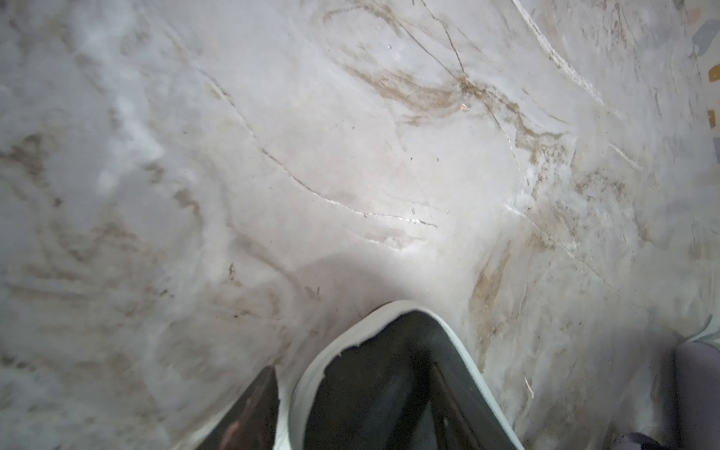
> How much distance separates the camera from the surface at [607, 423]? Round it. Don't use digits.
twenty-one centimetres
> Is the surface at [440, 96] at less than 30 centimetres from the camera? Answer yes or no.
yes
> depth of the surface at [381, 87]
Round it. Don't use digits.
fourteen centimetres
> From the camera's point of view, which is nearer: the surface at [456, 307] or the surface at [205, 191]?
the surface at [205, 191]
